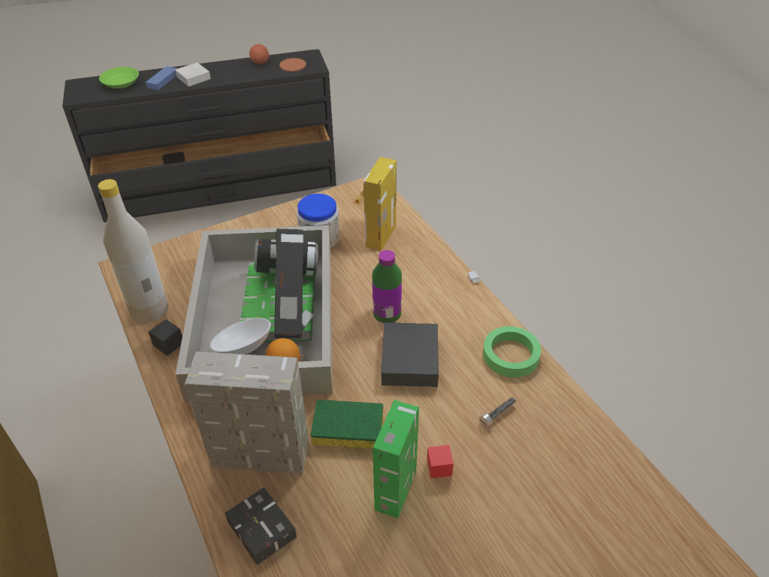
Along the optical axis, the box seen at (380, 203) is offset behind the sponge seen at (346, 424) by 27 centimeters.
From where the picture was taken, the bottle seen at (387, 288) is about 132 centimeters away.
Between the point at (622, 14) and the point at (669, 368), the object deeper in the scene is the point at (622, 14).
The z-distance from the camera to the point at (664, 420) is 198 centimeters.
